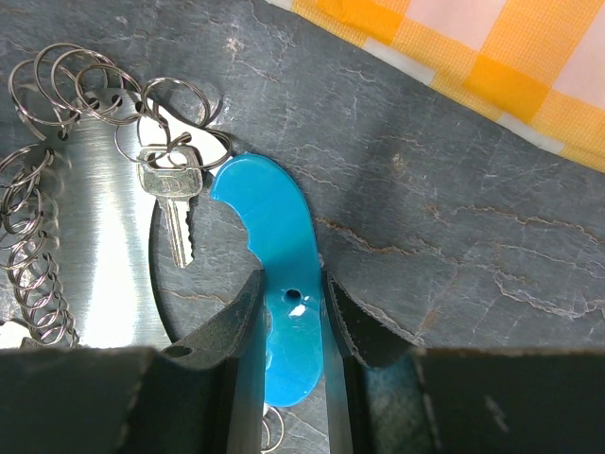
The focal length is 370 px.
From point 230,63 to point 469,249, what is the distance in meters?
0.11

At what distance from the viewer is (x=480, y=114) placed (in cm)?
12.5

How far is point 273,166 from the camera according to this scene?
13.6 cm

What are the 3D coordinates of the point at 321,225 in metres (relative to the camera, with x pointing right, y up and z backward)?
(0.008, 0.001, -0.145)

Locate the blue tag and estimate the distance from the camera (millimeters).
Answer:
[269,220], 143 millimeters

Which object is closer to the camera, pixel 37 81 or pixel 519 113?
pixel 519 113

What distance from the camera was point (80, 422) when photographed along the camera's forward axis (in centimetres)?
3.1

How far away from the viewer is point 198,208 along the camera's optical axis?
0.15m

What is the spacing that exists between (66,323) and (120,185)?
7.9cm

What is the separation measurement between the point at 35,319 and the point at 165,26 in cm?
14.9

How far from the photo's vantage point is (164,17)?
0.414 ft

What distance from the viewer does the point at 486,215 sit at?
0.14 meters

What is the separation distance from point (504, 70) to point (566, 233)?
65 mm

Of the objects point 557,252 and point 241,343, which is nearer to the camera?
point 241,343

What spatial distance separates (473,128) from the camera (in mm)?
127

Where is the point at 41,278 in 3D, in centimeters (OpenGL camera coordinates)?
(-12.0, -2.3, -16.9)

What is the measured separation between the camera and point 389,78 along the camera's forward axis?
12.4 cm

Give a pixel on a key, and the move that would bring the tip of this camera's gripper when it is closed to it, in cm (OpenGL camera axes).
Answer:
(172,202), offset (-4.9, 3.1, 0.2)

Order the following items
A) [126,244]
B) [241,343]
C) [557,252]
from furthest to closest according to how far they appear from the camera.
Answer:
[126,244] → [557,252] → [241,343]
